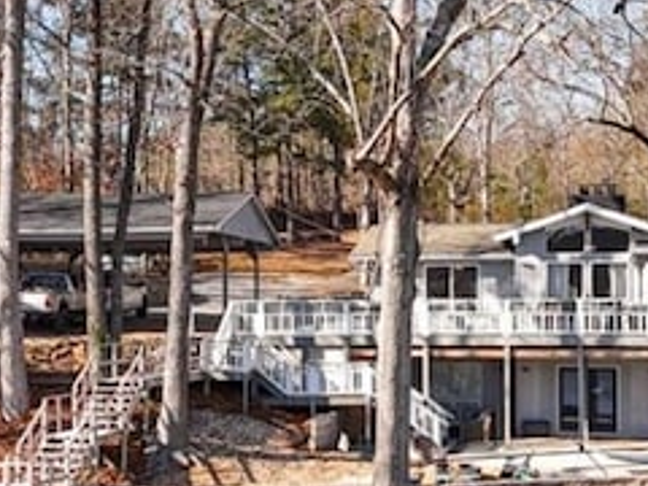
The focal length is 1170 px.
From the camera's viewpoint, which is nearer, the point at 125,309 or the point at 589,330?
the point at 589,330

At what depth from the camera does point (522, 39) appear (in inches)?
568

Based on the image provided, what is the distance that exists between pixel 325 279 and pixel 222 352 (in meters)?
24.4

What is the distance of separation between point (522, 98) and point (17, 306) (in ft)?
87.0

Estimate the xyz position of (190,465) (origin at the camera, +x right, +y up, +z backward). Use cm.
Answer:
(-216, -360, -1861)

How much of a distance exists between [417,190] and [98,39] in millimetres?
8602

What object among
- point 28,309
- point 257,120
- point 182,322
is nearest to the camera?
point 182,322

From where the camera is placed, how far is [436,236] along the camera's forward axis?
79.6ft

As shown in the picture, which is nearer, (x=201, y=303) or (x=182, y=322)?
(x=182, y=322)

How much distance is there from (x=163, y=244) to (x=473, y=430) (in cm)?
974

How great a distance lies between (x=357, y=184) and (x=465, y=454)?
156 ft

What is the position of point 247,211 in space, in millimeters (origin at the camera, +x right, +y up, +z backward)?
(-1844, 716, -28033)

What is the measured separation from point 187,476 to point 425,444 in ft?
14.0

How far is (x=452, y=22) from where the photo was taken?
1634 cm

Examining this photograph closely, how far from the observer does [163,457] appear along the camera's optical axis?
18.7 metres

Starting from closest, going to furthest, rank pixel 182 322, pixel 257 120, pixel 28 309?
pixel 182 322, pixel 28 309, pixel 257 120

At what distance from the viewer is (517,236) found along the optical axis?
2293 centimetres

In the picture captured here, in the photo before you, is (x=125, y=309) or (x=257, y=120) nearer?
(x=125, y=309)

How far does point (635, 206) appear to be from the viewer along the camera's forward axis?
54723mm

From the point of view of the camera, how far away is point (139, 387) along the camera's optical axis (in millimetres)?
19640

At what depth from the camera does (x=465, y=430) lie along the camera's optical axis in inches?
863

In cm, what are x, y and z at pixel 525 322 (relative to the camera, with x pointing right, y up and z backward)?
(364, -146, -2126)

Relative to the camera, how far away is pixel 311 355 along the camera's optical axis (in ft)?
72.7
